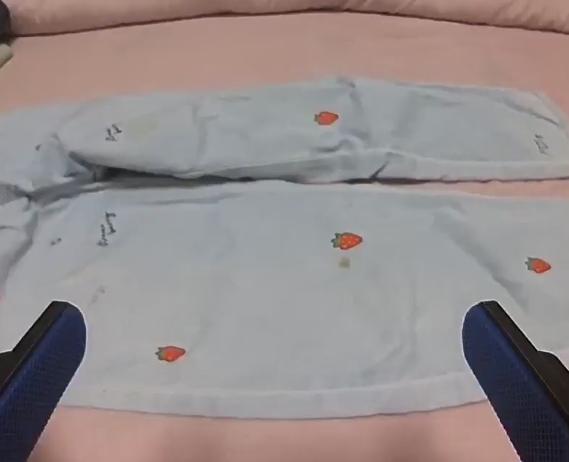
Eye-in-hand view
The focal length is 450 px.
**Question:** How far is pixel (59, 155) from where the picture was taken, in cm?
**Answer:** Around 33.0 cm.

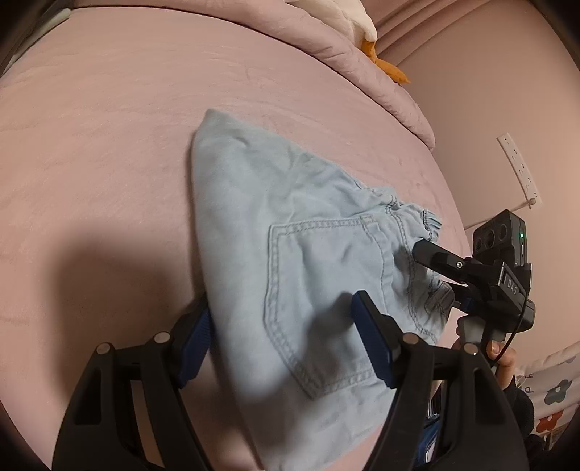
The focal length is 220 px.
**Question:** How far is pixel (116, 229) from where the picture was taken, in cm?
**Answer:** Around 8.2 cm.

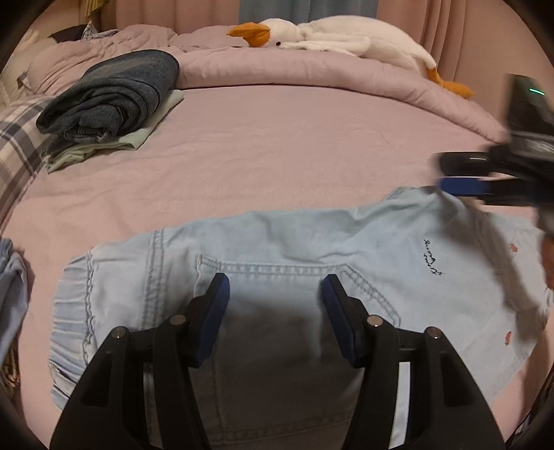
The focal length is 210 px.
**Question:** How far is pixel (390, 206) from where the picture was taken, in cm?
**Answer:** Around 14.3 cm.

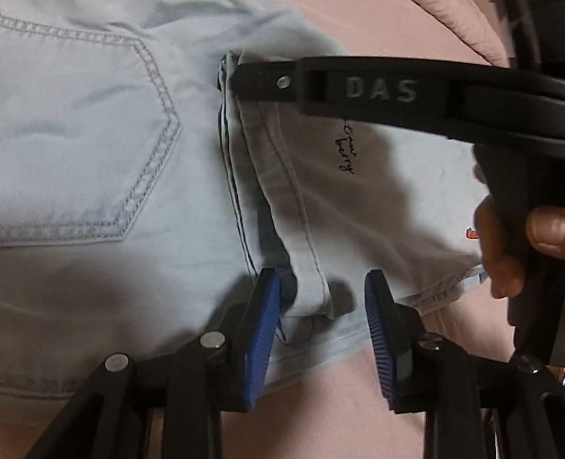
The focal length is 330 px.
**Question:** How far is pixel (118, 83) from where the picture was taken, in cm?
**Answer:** Around 11.5 cm.

